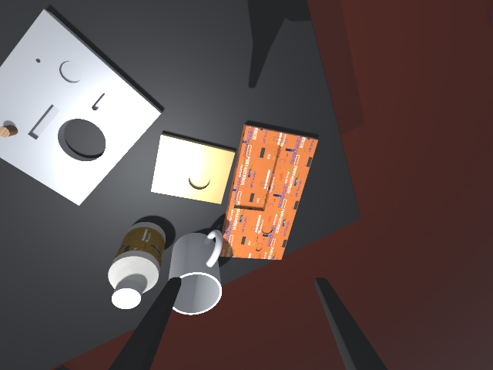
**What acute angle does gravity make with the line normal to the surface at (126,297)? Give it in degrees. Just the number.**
0

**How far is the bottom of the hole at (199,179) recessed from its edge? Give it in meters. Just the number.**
0.008

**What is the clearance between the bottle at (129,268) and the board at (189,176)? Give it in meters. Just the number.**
0.055

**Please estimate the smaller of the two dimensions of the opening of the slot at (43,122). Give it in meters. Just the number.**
0.010

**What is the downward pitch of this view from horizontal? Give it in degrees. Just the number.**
66

